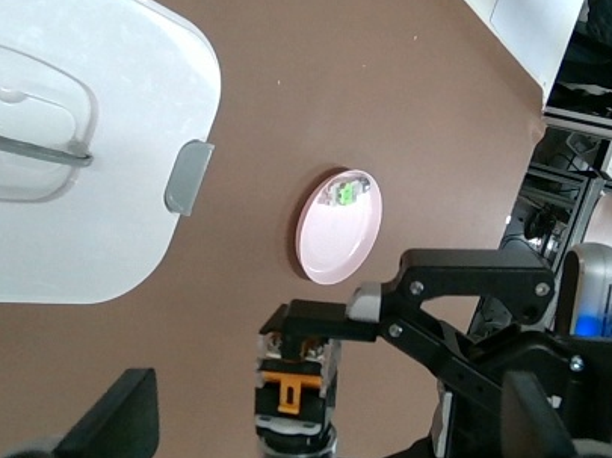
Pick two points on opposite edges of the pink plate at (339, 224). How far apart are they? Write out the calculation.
Real span ≈ 17.9 cm
Opposite edges: (312, 278), (365, 172)
Span in the image = √((365 − 312)² + (278 − 172)²) = 119 px
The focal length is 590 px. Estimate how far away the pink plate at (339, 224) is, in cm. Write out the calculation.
Distance from the camera = focal length × real span / span in the image = 590 × 17.9 / 119 = 88.7 cm
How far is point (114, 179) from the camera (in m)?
0.443
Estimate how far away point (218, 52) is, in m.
0.661
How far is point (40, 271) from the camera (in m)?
0.422
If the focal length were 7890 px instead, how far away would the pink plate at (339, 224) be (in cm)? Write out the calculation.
Distance from the camera = focal length × real span / span in the image = 7890 × 17.9 / 119 = 1186.8 cm
